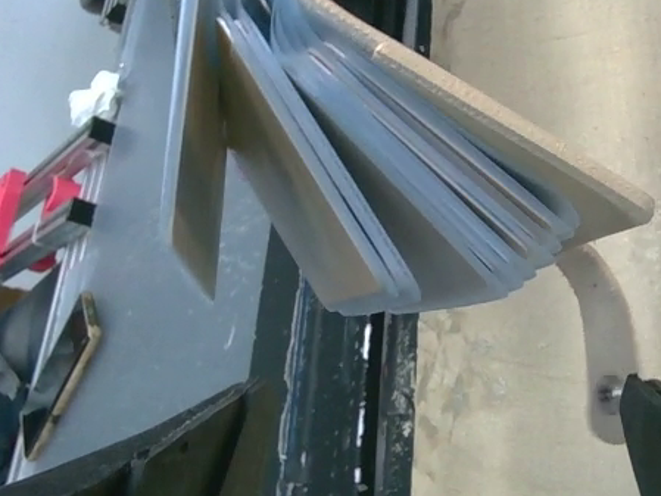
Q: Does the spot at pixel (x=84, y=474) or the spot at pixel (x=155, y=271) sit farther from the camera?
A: the spot at pixel (x=155, y=271)
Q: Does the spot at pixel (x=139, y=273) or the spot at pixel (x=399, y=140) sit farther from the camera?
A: the spot at pixel (x=139, y=273)
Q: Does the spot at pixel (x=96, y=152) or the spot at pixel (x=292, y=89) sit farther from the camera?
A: the spot at pixel (x=96, y=152)
